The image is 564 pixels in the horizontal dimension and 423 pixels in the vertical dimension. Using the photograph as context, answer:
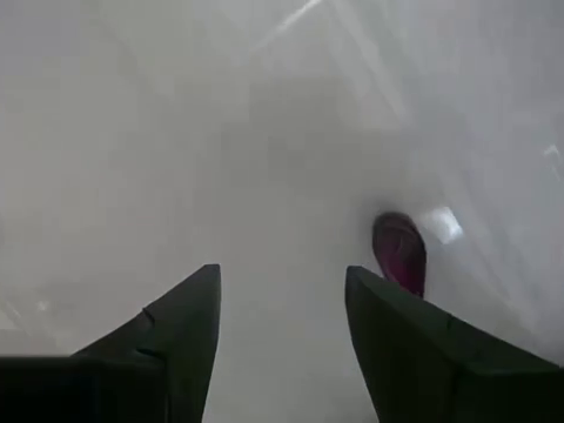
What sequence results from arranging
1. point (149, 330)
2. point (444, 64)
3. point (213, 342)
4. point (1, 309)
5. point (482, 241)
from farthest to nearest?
point (1, 309), point (482, 241), point (444, 64), point (213, 342), point (149, 330)

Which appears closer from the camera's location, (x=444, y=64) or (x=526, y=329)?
(x=444, y=64)

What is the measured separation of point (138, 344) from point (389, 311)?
51 mm

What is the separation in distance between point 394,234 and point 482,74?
0.087 metres

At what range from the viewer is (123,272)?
0.753 ft

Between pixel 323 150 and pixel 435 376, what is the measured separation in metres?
0.150

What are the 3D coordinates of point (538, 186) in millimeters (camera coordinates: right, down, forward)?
(130, -13, 204)

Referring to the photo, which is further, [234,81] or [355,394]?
[355,394]

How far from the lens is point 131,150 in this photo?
0.209 metres

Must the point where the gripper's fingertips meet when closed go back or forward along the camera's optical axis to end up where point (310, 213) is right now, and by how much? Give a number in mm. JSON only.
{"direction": "forward", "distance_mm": 104}

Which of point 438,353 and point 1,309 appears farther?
point 1,309

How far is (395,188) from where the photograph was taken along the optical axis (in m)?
0.208

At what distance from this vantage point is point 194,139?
205 mm

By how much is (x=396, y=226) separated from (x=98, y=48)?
7.18 inches

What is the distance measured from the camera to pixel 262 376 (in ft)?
0.804

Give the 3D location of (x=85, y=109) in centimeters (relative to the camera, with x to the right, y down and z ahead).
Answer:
(-11.0, -5.7, 20.4)

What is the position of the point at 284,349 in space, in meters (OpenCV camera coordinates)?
(0.001, 0.086, 0.239)

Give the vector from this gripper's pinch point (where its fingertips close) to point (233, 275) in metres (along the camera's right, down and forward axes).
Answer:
(-0.031, 0.019, 0.117)

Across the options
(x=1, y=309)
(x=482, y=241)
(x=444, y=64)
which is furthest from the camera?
(x=1, y=309)

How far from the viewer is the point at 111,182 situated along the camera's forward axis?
214 mm

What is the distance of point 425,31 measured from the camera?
0.613 feet

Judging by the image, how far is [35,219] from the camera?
223 mm

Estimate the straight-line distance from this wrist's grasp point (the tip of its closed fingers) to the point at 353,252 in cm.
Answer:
11.6

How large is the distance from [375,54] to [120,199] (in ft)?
0.521

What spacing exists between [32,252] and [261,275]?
147 millimetres

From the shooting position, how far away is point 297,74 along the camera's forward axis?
194 mm

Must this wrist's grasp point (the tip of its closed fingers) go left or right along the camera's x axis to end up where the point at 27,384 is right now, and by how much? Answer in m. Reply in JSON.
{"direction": "left", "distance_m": 0.024}
